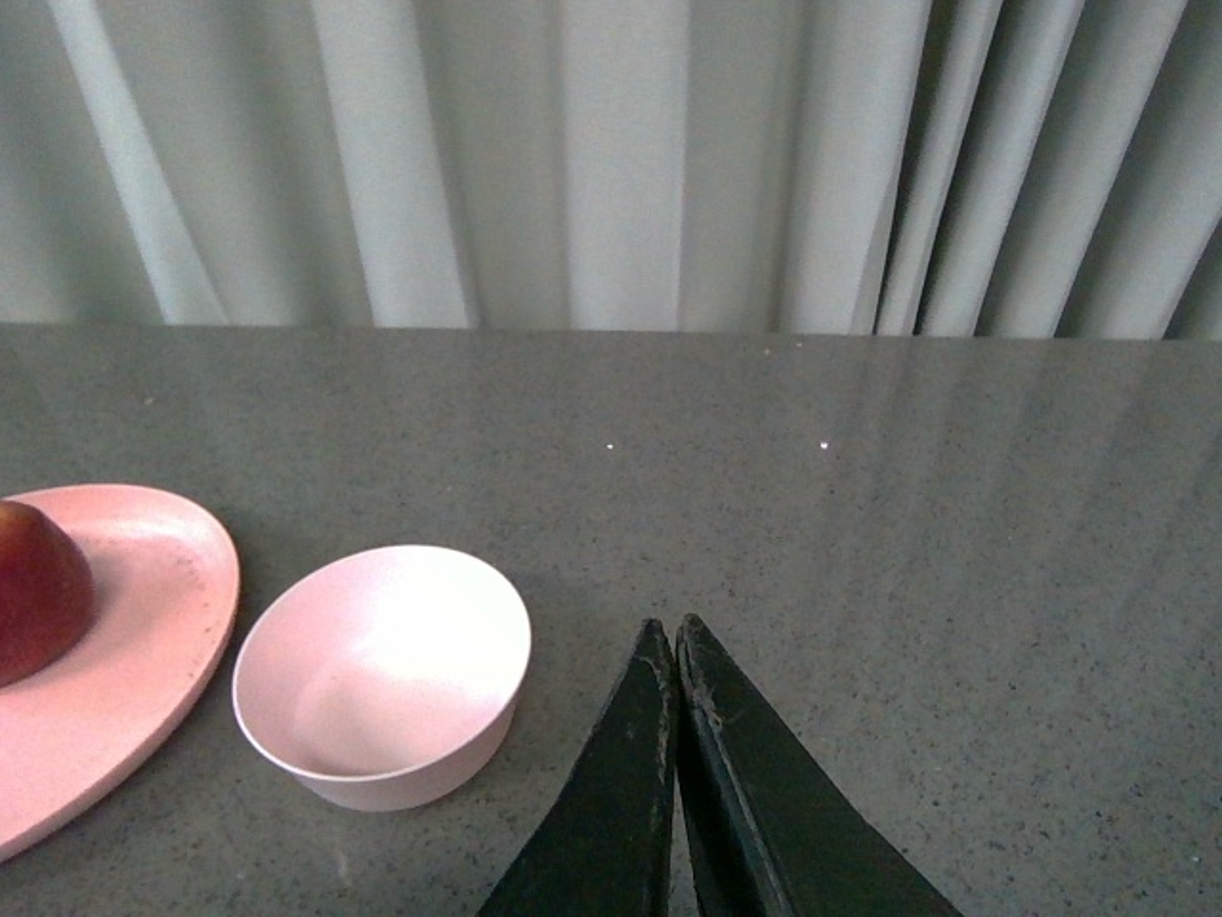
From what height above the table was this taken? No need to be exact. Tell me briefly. It's 29 cm up.
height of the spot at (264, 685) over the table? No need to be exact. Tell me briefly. Its height is 3 cm.
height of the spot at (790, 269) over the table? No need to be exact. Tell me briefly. It's 6 cm up.
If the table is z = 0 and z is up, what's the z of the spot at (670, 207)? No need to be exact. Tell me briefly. Its height is 11 cm.
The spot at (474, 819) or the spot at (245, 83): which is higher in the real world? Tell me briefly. The spot at (245, 83) is higher.
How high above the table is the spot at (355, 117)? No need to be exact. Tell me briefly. It's 18 cm up.
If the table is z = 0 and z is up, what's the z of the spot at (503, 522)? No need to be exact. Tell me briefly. Its height is 0 cm.
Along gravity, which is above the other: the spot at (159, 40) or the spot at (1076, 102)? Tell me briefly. The spot at (159, 40) is higher.
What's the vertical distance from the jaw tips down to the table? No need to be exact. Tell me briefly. The tips are 22 cm up.
